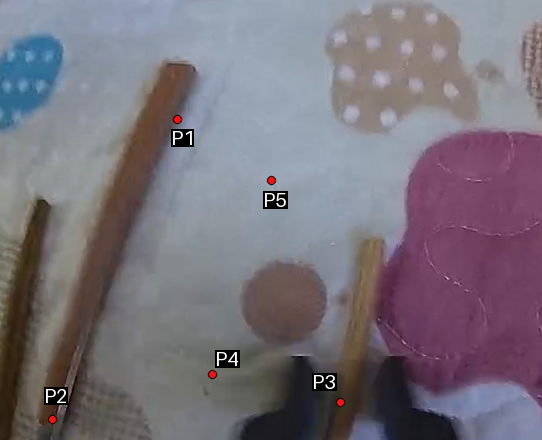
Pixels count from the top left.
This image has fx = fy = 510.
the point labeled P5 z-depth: 143 millimetres.
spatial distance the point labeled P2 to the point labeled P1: 97 millimetres.
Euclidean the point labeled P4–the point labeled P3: 34 millimetres.
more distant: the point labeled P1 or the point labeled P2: The point labeled P1.
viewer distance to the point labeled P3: 120 millimetres.
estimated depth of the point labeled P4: 129 millimetres.
